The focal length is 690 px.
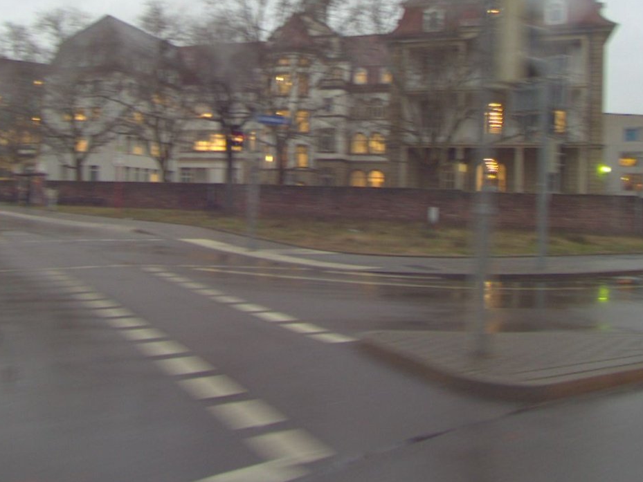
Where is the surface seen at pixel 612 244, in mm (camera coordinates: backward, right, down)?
(-25482, 9923, 46)

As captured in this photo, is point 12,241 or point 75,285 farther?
point 12,241

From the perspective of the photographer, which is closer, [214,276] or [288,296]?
[288,296]

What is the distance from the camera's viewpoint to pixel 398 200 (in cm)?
4822

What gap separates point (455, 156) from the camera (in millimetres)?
57264

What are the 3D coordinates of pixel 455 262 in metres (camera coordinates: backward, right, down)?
(-17.54, 3.21, 0.47)

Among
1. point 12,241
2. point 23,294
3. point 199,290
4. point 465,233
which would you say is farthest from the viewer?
point 465,233

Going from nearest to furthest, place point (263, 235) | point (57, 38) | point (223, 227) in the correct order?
point (263, 235)
point (223, 227)
point (57, 38)

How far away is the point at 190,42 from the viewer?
3123cm

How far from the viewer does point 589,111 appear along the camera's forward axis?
178 ft

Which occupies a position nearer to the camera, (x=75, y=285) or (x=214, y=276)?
(x=75, y=285)

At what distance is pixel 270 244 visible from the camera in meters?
19.0

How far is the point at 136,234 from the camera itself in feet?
66.6

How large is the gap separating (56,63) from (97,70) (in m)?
10.6

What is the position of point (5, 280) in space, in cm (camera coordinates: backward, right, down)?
(-1036, -497, 62)

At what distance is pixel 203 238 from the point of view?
19.8 m

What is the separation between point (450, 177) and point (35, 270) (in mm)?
48531

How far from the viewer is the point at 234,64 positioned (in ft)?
110

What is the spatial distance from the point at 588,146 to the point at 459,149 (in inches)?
361

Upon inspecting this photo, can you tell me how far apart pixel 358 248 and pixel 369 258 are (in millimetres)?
1646

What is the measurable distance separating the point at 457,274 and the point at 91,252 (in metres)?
8.20

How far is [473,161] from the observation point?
59.2 meters

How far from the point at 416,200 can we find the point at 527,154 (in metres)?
15.1
